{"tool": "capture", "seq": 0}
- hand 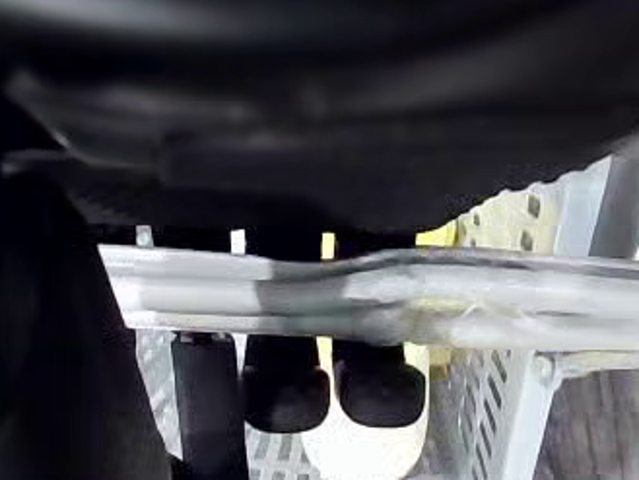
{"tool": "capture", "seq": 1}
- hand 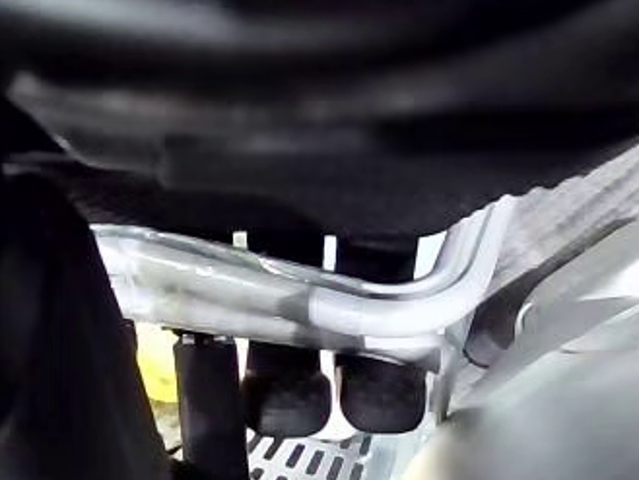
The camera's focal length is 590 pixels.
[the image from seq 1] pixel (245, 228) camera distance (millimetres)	75
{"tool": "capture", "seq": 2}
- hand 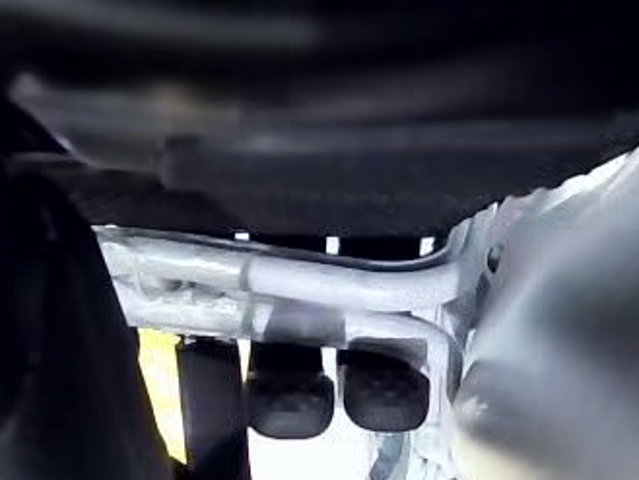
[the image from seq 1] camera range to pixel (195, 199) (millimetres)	68
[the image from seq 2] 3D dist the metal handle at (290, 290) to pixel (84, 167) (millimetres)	35
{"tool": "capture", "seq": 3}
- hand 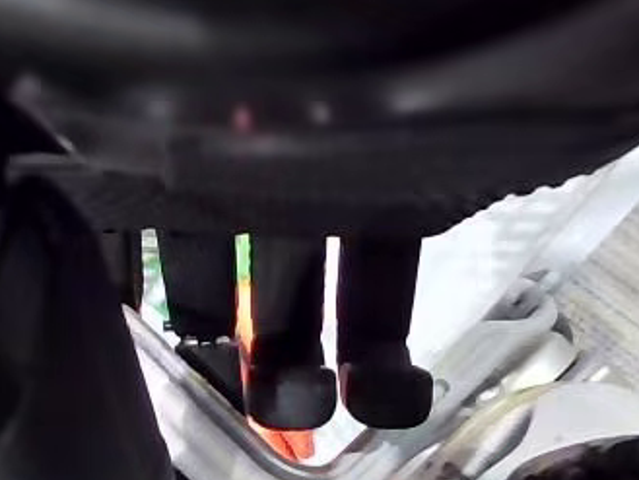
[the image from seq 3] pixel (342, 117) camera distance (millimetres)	50
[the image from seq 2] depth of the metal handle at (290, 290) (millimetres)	86
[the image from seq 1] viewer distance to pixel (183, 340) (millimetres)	109
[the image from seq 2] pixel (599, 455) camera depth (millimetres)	86
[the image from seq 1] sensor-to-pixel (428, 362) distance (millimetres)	98
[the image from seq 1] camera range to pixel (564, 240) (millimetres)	635
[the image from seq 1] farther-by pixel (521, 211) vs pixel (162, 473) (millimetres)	582
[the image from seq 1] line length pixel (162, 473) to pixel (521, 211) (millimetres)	630
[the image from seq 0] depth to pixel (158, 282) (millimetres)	98
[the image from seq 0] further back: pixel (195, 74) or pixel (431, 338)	pixel (431, 338)
